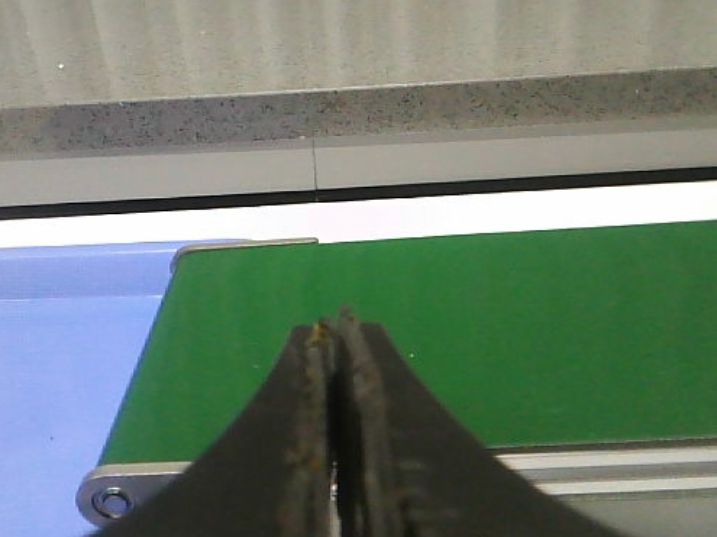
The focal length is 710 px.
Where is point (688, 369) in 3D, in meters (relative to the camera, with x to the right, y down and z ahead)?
(0.128, 0.039, 0.288)

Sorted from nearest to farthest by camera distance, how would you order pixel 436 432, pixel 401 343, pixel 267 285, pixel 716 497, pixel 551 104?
pixel 436 432 → pixel 716 497 → pixel 401 343 → pixel 267 285 → pixel 551 104

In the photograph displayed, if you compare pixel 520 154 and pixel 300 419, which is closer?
pixel 300 419

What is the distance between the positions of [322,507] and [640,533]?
247 millimetres

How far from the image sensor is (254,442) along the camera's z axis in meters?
0.082

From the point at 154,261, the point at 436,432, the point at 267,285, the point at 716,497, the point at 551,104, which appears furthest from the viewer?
the point at 551,104

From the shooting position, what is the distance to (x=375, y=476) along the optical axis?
7.9 centimetres

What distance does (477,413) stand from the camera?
27.2 centimetres

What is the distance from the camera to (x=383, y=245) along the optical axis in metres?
0.381

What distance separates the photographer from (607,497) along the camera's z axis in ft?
0.862

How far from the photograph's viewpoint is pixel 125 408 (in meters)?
0.286

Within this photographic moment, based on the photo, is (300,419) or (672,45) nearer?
(300,419)

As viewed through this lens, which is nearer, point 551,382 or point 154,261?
point 551,382

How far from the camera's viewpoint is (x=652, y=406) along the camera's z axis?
27.2 centimetres

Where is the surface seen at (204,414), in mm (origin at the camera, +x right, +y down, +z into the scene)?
(-60, 57, 281)

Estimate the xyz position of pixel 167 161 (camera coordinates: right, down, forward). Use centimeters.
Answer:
(-15.5, -8.7, 56.7)

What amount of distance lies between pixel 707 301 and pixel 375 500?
0.950ft

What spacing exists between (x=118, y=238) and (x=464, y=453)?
50.4cm

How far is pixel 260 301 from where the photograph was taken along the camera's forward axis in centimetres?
34.2

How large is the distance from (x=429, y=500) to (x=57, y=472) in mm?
321

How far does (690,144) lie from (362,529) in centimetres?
57.2

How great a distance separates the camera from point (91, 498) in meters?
0.259

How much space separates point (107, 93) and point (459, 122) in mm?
280
